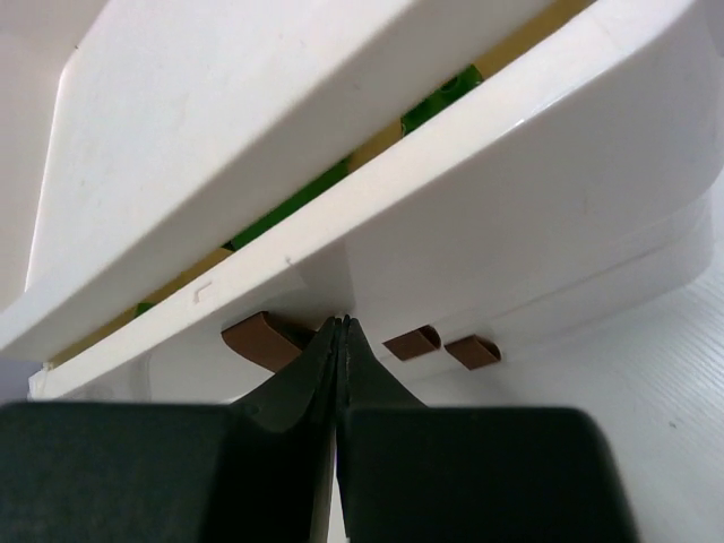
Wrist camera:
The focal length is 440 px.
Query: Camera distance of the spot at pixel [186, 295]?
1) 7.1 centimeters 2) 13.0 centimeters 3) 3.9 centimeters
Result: 2
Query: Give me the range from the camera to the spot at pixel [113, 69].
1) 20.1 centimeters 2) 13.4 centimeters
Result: 1
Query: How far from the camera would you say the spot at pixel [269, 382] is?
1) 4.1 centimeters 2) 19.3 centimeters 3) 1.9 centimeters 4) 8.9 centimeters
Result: 4
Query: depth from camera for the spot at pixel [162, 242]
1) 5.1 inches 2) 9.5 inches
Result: 1
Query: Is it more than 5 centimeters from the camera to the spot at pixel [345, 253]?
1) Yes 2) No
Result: 1
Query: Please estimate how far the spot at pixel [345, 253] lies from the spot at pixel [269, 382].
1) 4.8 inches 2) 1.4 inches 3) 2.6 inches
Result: 2
